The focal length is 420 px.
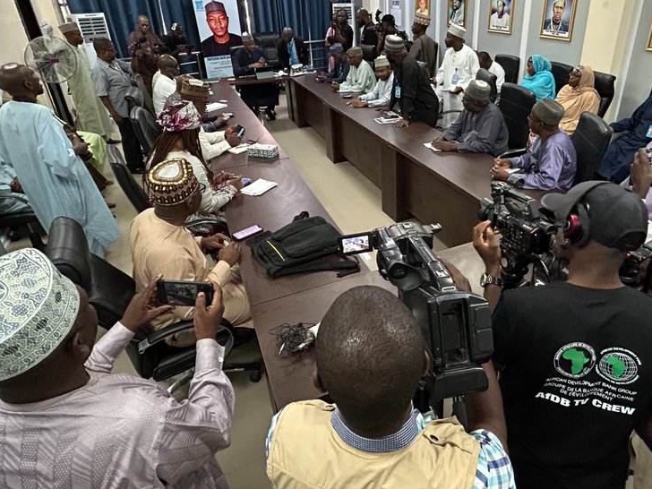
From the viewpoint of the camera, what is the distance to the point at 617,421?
963mm

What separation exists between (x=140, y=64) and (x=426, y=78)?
327cm

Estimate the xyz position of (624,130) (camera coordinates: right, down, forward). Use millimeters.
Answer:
(2904, -1105, 3616)

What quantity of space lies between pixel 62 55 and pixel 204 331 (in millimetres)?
4794

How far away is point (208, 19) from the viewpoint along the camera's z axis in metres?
8.17

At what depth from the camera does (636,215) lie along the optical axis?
0.81 m

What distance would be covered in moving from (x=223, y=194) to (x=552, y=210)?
85.2 inches

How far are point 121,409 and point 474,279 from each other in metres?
1.46

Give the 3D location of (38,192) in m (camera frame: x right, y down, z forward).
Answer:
(-1.90, -0.39, 3.20)

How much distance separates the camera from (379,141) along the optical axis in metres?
4.09

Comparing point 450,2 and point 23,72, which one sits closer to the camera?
point 23,72

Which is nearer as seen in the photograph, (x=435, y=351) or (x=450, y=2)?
(x=435, y=351)

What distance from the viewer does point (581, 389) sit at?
94 cm

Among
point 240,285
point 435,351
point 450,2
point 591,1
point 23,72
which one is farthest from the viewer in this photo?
point 450,2

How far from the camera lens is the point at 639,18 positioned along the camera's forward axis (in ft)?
11.9

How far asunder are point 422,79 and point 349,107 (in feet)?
3.72

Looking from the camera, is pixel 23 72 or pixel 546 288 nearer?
pixel 546 288

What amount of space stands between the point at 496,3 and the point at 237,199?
5.00m

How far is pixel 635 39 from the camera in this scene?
373 cm

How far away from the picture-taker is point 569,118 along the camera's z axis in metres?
3.73

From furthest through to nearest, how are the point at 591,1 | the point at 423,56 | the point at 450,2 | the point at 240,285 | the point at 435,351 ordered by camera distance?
1. the point at 450,2
2. the point at 423,56
3. the point at 591,1
4. the point at 240,285
5. the point at 435,351

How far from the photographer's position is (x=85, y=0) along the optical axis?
7.50 m

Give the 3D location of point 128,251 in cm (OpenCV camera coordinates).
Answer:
(-163, 2, 396)
